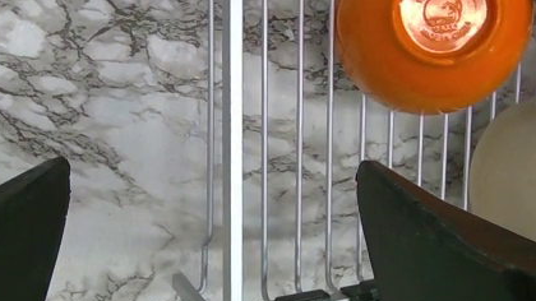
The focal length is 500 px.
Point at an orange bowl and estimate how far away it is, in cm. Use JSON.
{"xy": [433, 12], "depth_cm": 26.0}
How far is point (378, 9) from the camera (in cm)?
27.1
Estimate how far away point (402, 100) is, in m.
0.293
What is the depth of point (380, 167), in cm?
13.4
